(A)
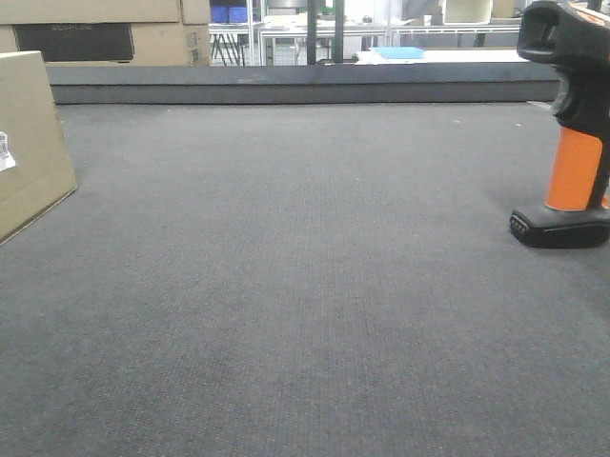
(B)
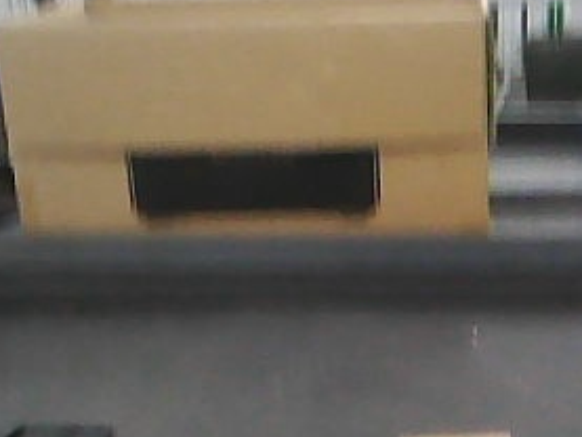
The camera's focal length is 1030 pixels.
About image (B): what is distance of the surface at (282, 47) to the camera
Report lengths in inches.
38.7 inches

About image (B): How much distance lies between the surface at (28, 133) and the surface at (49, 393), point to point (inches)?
10.7 inches

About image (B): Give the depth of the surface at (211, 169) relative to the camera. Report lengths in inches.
41.0 inches

